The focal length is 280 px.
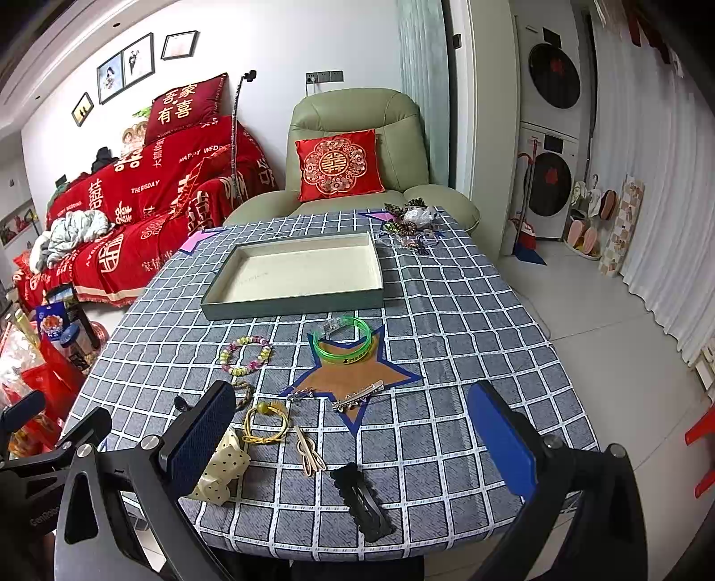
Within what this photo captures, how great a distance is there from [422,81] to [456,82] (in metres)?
0.20

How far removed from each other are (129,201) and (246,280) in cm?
191.4

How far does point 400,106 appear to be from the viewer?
1226mm

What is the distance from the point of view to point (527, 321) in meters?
0.36

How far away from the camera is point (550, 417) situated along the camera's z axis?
9.31 inches

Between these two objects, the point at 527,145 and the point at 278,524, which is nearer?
the point at 278,524

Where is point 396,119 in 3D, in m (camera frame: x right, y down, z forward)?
(0.253, -1.026, 1.248)

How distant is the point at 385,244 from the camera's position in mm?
573

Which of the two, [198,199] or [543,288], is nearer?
[198,199]

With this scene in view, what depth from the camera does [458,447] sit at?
0.23 meters

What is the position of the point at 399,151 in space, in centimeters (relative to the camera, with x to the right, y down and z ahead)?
(25.9, -80.4, 126.3)

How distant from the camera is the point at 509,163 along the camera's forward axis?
1.15 metres

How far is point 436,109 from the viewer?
114.5 centimetres

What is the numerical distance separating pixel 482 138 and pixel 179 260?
139.1 cm

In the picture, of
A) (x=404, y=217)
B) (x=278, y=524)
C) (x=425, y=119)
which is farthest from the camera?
(x=425, y=119)

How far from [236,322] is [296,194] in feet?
3.52

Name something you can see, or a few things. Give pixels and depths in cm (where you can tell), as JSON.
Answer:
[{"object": "beige clip", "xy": [309, 456], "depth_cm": 24.0}, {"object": "open tray", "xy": [295, 275], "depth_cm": 49.4}, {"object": "yellow hair tie", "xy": [266, 423]}, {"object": "green bangle", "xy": [342, 340]}, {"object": "black snap clip", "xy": [362, 503], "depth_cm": 20.2}, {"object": "pastel bead bracelet", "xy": [246, 355]}]

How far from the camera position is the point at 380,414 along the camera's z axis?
27.7cm
